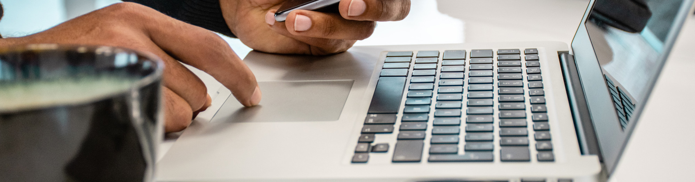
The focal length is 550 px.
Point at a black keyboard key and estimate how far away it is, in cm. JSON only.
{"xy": [463, 157], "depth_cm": 27.3}
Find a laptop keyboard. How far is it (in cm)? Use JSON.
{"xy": [458, 108], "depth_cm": 33.1}
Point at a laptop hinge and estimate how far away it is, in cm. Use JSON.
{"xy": [578, 105], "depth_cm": 32.6}
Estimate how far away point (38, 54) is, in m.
0.181
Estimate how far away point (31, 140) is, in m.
0.160
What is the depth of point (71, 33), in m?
0.323
